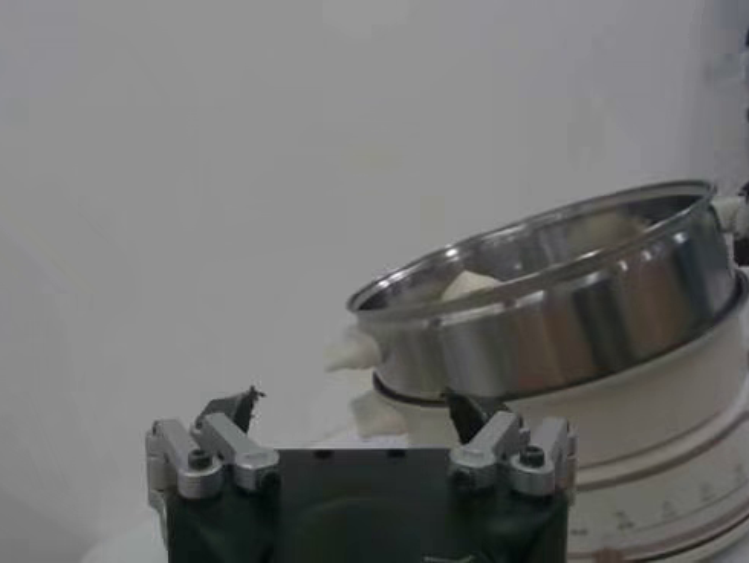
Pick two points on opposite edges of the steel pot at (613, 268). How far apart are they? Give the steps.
Actual size ≈ 23.1 cm
Edge pixels: (375, 357), (725, 247)
Size in pixels = sqrt((725 - 375)^2 + (357 - 247)^2) = 367 px
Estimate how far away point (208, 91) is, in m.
0.68
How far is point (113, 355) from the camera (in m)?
0.67
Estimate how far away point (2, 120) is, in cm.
61.1
